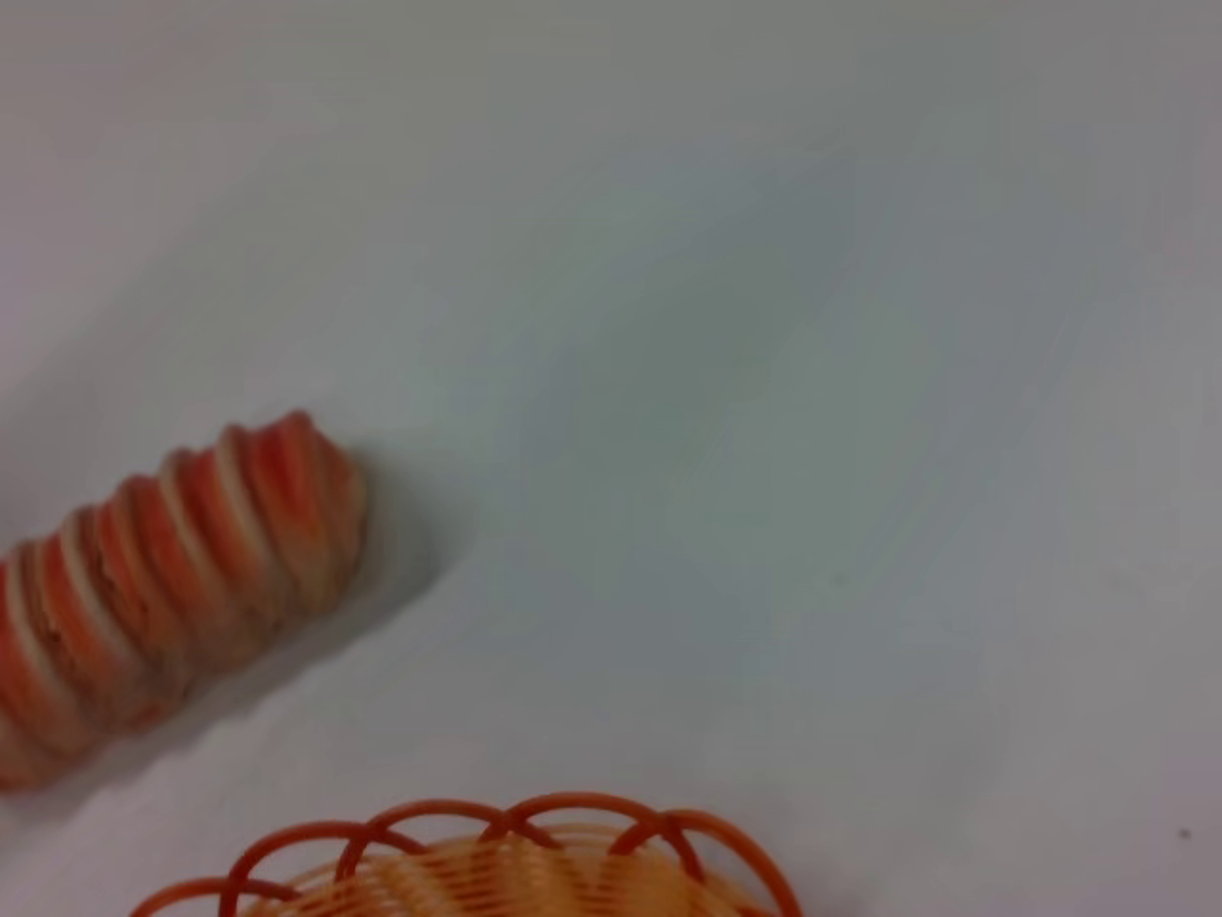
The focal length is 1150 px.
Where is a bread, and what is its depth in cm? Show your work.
Location: (163, 593)
Edge pixels: (105, 501), (213, 681)
Span in pixels = √((213 - 105)² + (681 - 501)²) = 210 px
Real span ≈ 5.8 cm
Depth = focal length × real span / span in pixels = 1150 × 5.8 / 210 = 31.8 cm
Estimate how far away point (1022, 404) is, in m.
0.31
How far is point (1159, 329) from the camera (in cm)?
30.7
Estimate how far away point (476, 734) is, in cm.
30.1
